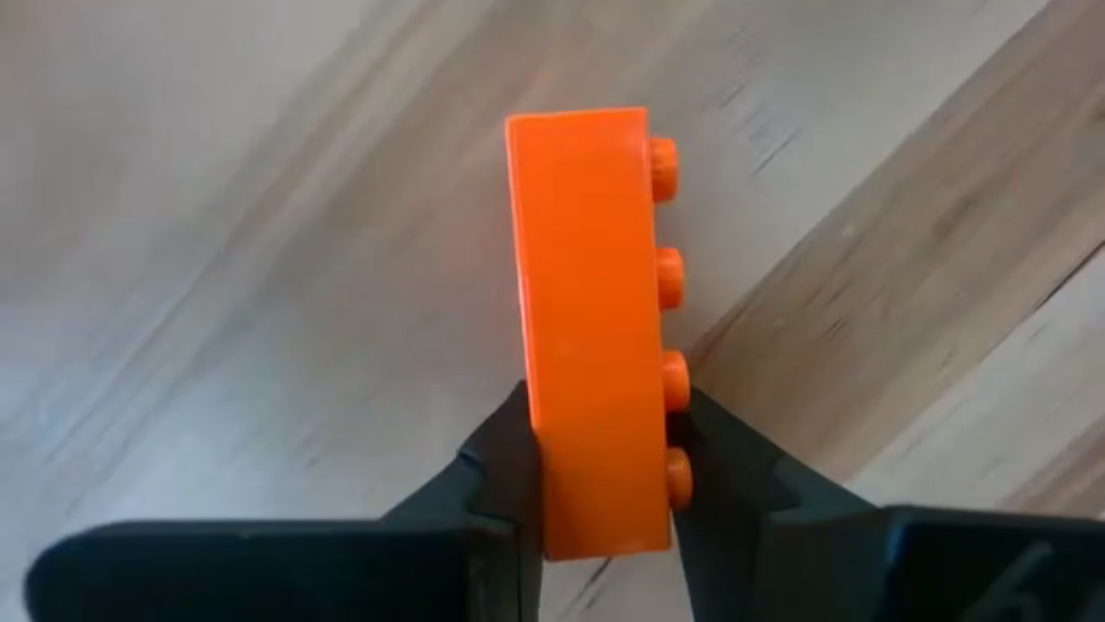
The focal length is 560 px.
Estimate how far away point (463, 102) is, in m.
0.11
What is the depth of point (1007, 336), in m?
0.11
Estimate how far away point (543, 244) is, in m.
0.08
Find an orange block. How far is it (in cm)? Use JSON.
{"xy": [591, 329], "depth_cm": 8.1}
